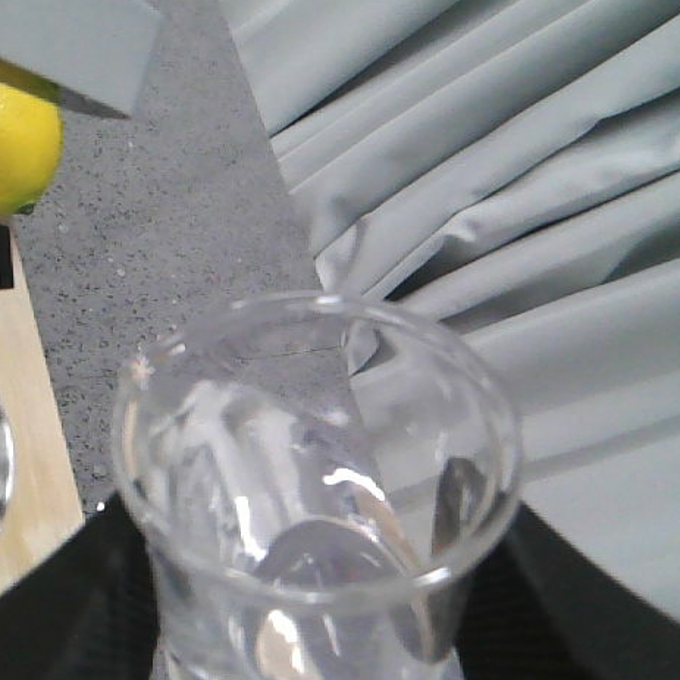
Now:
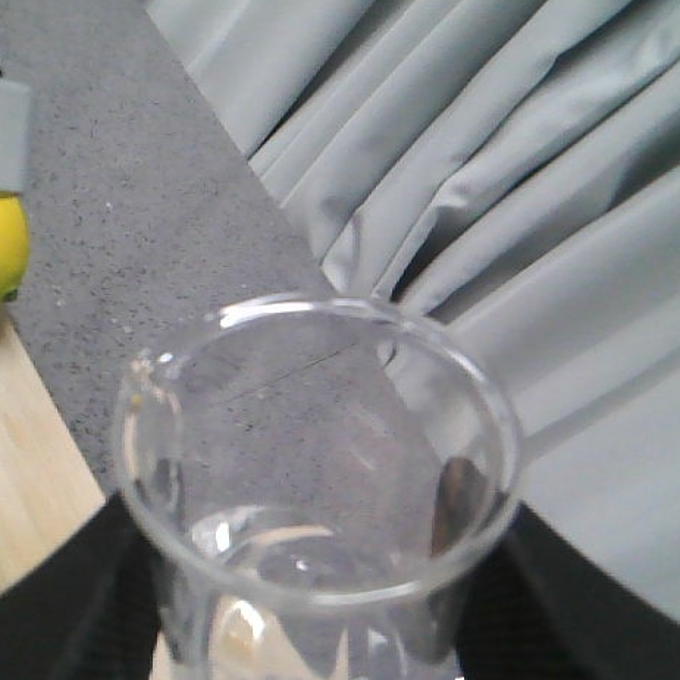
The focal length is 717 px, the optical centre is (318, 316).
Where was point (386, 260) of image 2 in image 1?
[382, 272]
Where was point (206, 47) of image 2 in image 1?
[257, 17]
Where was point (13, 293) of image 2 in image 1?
[30, 207]
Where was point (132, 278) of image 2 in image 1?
[137, 223]
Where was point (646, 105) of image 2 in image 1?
[670, 190]
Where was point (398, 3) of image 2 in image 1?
[457, 28]
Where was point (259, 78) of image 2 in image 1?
[302, 61]
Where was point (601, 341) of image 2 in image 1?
[565, 402]
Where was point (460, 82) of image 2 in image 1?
[497, 120]
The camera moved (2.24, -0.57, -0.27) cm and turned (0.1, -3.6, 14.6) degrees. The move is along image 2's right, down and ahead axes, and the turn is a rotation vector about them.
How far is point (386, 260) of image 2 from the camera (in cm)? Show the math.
Match in image 1: (382, 272)
Lens distortion: small
Corrected for the turn = (382, 272) rotated by (-0.1, 3.6, -14.6) degrees = (414, 252)
Parallax in x = 414 - 386 = 28 px
Pixels from centre = 414 - 318 = 96 px
Depth = (focal length · move right - pixels from centre · move ahead) / parallax = (717 · 2.24 - 96 · (-0.27)) / 28 = (1606.08 - (-25.92)) / 28 = 1632 / 28 = 58.3 cm
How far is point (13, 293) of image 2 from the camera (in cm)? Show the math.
Match in image 1: (30, 207)
Lens distortion: small
Corrected for the turn = (30, 207) rotated by (-0.1, 3.6, -14.6) degrees = (63, 280)
Parallax in x = 63 - 13 = 50 px
Pixels from centre = 63 - 318 = -255 px
Depth = (focal length · move right - pixels from centre · move ahead) / parallax = (717 · 2.24 - (-255) · (-0.27)) / 50 = (1606.08 - 68.85) / 50 = 1537.23 / 50 = 30.7 cm
